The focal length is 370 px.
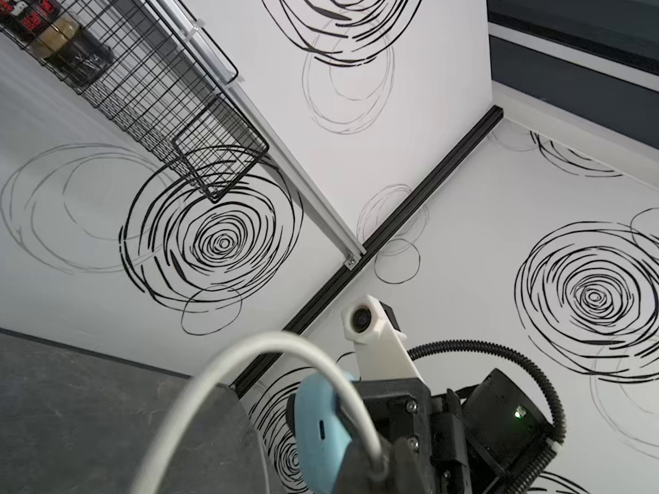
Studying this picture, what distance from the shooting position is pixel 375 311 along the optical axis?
0.30 meters

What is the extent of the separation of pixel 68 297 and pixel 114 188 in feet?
0.56

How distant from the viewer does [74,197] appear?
54.3 centimetres

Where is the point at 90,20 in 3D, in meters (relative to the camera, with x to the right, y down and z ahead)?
(-0.252, -0.228, 0.430)

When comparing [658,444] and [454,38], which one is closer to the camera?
[658,444]

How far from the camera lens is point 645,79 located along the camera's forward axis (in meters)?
1.53

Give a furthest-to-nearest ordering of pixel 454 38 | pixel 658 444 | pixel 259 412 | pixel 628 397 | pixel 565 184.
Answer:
pixel 259 412 → pixel 565 184 → pixel 454 38 → pixel 628 397 → pixel 658 444

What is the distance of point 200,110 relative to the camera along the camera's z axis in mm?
534

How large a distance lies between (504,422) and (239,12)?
54.7 centimetres

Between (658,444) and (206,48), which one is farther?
(658,444)

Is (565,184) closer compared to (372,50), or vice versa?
(372,50)

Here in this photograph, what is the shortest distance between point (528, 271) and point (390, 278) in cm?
31.5

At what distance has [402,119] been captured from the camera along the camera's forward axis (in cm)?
78.2

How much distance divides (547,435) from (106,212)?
0.60 meters

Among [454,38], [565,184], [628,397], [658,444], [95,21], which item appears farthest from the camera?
[565,184]

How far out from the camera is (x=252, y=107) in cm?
55.9

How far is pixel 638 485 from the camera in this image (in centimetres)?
54.5

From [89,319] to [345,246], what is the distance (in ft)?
1.59

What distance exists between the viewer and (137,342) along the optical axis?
0.71 metres

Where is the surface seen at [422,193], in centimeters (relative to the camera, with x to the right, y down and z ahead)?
(24.3, -13.0, 93.7)

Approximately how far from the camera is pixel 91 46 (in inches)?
11.91

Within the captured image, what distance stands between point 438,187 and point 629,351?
529mm

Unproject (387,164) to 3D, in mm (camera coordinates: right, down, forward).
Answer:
(137, -177, 834)
